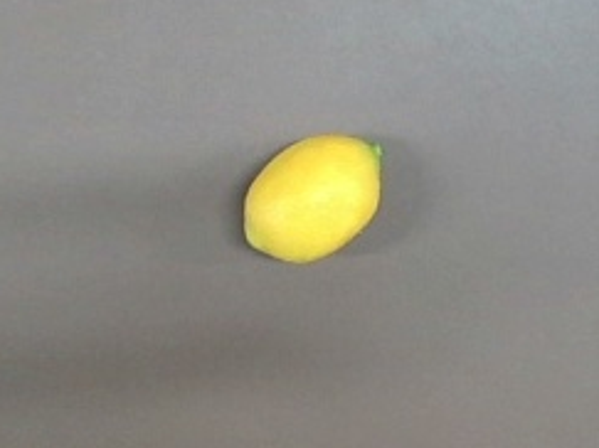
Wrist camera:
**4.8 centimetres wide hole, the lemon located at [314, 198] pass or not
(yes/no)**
no

